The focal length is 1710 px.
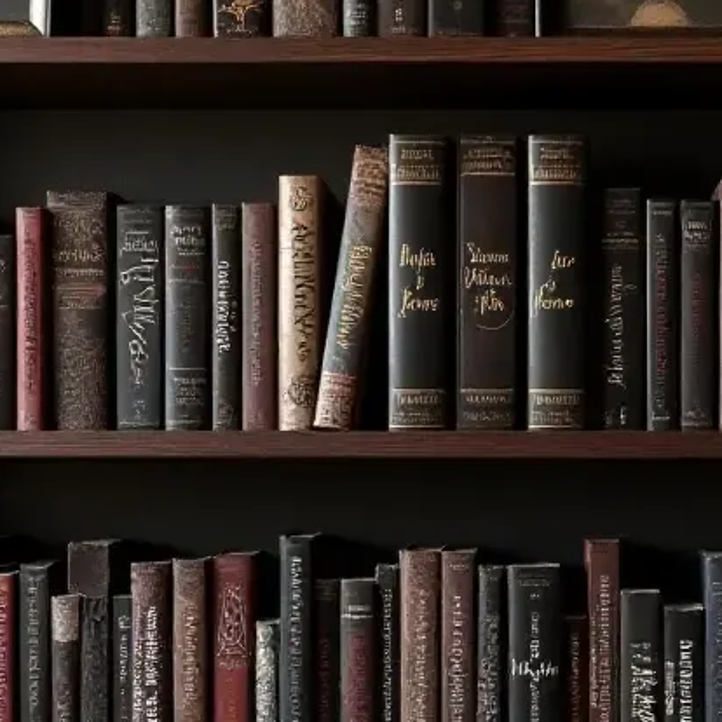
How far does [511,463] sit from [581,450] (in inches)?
10.0

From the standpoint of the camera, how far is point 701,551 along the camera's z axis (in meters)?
1.76

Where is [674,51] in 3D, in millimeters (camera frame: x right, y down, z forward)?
(288, -285, 1569)

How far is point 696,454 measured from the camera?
1.55 meters

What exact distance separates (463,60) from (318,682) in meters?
0.61

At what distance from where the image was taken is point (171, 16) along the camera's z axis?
1.66m

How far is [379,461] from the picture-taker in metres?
1.71

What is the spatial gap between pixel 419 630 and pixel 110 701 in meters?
0.31

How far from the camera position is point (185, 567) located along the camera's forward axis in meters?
1.66

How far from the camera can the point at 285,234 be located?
1.64 meters

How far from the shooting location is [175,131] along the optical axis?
185 cm

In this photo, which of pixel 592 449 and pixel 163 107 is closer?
pixel 592 449

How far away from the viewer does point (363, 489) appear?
5.94 ft

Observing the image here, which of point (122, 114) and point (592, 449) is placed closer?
point (592, 449)

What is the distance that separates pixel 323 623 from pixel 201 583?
0.12 meters

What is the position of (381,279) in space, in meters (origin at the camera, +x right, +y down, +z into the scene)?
(0.02, -0.08, 1.63)

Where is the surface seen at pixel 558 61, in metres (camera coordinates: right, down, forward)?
(0.18, -0.28, 1.59)

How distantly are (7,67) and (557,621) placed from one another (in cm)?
74

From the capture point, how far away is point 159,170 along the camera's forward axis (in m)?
1.84

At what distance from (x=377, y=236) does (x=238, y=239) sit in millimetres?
137
